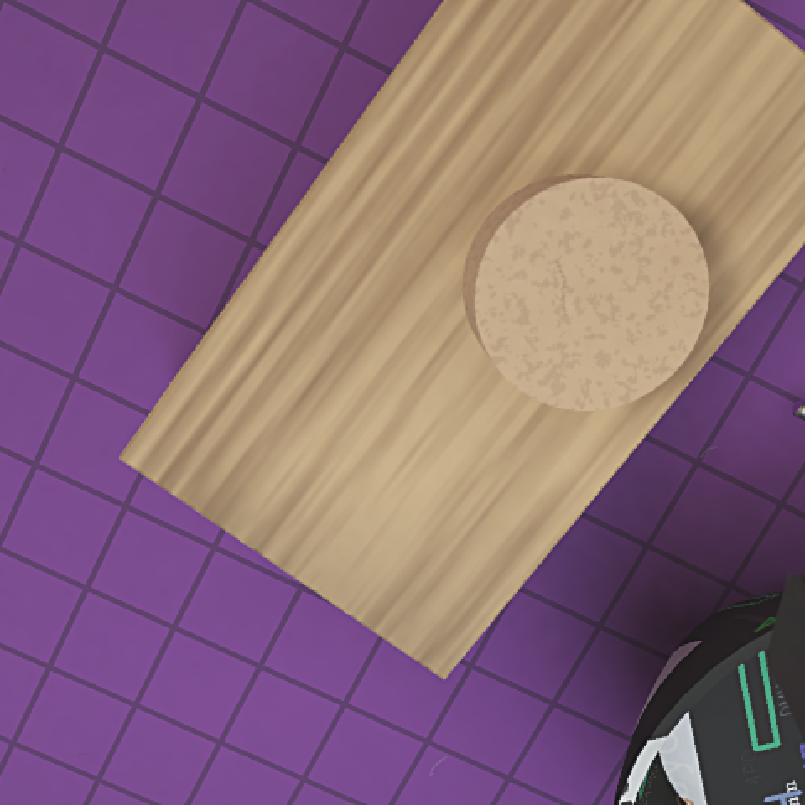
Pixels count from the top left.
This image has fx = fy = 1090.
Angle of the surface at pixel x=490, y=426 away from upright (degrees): 90°
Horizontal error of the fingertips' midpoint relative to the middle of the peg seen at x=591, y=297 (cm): 5.1 centimeters
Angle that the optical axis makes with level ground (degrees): 76°
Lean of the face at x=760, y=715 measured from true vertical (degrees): 90°
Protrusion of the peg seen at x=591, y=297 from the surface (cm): 1.5 centimeters
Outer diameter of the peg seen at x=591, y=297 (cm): 3.3 centimeters
